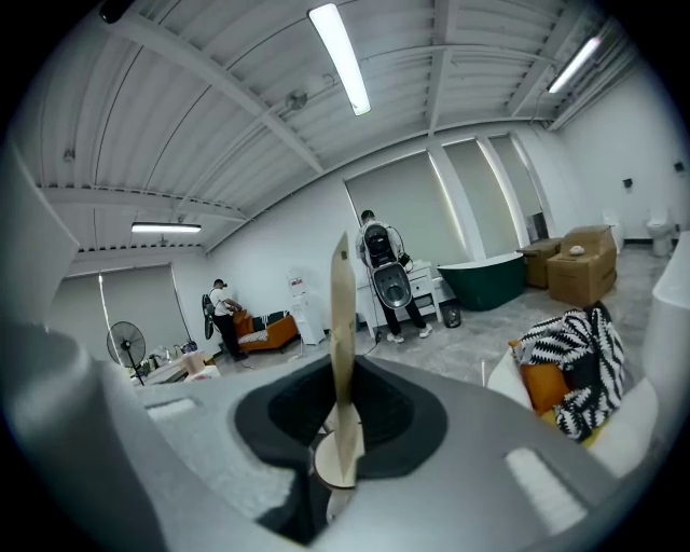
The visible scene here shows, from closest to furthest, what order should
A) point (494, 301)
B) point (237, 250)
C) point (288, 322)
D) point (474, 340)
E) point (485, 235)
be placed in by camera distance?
point (474, 340) < point (494, 301) < point (485, 235) < point (288, 322) < point (237, 250)

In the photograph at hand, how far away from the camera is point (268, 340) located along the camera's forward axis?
255.0 cm

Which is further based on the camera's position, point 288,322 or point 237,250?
point 237,250

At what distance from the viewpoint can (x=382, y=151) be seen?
2.471 meters

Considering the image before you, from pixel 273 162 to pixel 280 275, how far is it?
2093mm

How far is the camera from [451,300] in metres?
2.284

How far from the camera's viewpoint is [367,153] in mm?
2341

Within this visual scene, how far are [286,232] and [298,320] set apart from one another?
1737mm

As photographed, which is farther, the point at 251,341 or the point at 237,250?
the point at 237,250

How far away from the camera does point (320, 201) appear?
285.7 cm

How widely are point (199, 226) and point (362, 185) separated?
3.042 m

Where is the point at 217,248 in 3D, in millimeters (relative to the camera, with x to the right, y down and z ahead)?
(-3520, -726, 3760)

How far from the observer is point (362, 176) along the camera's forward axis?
2.686 m

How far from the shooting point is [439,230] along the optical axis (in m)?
2.441

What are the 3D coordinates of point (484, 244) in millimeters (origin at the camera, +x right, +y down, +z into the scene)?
(2292, -507, 2178)

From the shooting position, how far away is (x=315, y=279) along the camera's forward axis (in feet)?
9.892

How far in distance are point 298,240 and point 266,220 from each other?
94.1cm

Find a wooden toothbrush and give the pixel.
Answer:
(342,355)
